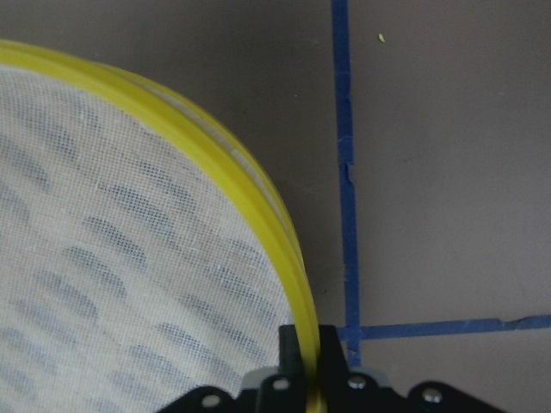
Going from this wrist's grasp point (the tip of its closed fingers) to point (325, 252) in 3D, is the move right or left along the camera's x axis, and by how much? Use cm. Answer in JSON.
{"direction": "right", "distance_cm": 2.0}

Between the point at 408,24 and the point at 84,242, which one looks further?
the point at 408,24

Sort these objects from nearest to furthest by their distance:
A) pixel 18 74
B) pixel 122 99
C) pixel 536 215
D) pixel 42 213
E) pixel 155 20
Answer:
pixel 122 99
pixel 18 74
pixel 42 213
pixel 155 20
pixel 536 215

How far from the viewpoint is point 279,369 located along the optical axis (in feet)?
0.41

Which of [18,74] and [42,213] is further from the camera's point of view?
[42,213]

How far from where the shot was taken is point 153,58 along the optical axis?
249 mm

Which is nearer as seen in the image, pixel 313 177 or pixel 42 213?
pixel 42 213

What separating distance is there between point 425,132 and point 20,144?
22.2 centimetres

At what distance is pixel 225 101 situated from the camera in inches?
9.99

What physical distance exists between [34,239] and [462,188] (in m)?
0.25

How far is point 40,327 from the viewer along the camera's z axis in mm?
174

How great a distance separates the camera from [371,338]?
0.923 feet

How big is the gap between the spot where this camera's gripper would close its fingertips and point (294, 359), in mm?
30

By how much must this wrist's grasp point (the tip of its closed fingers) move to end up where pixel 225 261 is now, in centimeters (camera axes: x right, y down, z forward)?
(-3.2, -3.6, -0.2)

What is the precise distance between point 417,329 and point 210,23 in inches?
9.69

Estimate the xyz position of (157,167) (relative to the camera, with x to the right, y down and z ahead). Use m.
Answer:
(-0.045, -0.015, 0.149)

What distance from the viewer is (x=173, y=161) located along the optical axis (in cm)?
14.8

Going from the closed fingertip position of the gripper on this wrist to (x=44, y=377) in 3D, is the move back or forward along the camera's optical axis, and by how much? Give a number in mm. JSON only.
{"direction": "forward", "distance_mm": 19}

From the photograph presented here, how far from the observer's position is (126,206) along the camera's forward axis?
0.512 ft

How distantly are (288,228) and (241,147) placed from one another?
32mm

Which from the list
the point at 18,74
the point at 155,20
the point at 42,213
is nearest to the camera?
the point at 18,74

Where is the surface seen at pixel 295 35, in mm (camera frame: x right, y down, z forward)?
(11, -106, 248)

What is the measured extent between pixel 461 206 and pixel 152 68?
0.22m

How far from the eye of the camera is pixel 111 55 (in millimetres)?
248

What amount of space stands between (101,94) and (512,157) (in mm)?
254

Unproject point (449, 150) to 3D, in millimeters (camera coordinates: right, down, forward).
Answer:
(112, -37, 261)

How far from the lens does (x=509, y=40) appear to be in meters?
0.25
